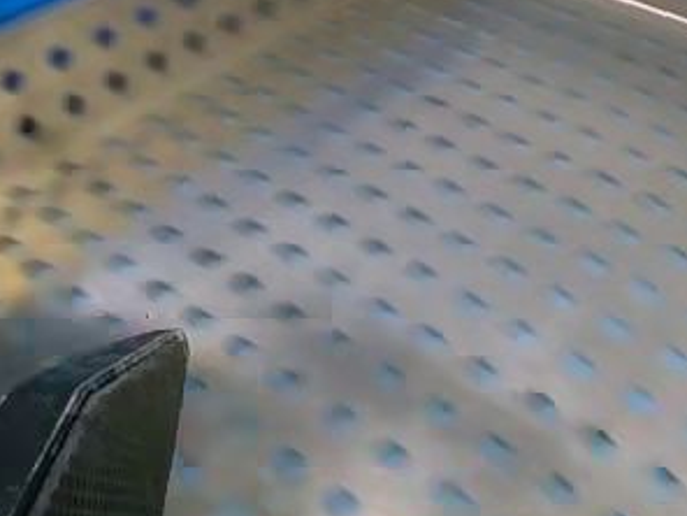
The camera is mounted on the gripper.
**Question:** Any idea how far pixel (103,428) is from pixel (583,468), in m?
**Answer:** 0.13 metres.

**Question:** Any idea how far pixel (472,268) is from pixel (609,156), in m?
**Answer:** 0.06 metres.

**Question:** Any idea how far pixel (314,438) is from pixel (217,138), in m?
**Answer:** 0.11 metres.

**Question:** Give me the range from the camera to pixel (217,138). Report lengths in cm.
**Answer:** 28 centimetres.

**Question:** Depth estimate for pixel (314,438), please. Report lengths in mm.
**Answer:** 199 millimetres.

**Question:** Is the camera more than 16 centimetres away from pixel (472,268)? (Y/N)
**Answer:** Y.

